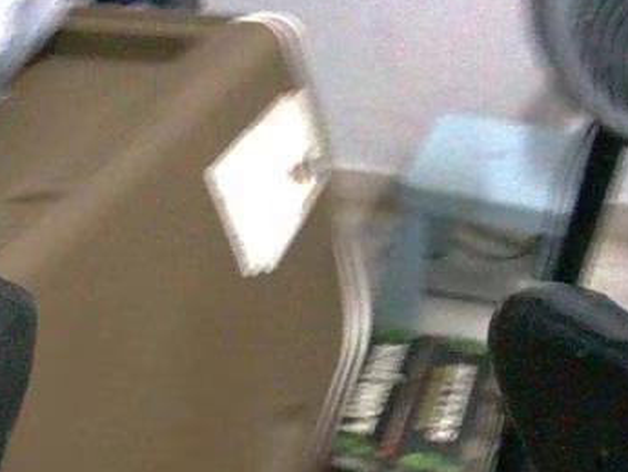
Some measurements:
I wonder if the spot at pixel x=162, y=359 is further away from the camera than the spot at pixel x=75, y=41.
no
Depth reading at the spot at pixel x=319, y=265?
37.1 centimetres
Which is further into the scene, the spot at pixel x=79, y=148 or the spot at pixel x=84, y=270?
the spot at pixel x=79, y=148
